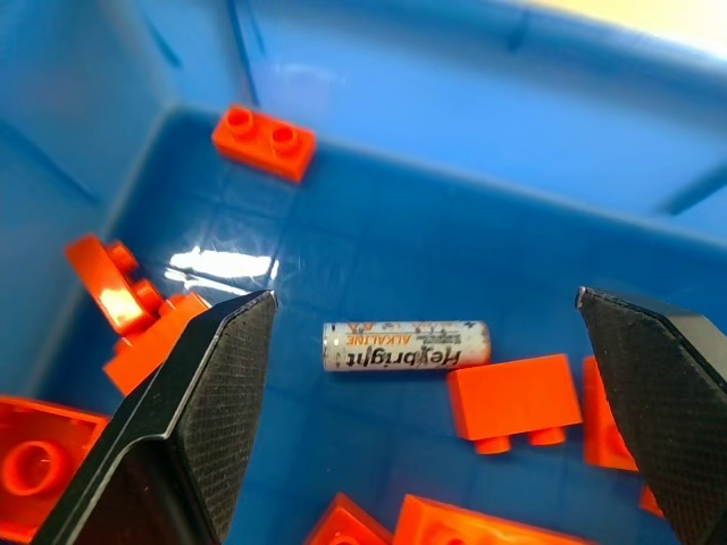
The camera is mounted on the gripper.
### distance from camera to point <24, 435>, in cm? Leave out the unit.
11.5

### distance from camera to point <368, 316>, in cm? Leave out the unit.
14.2

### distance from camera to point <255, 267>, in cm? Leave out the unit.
14.7

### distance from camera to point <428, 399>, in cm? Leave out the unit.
13.6

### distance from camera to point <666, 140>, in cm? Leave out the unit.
12.3

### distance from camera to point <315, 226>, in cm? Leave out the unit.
15.1

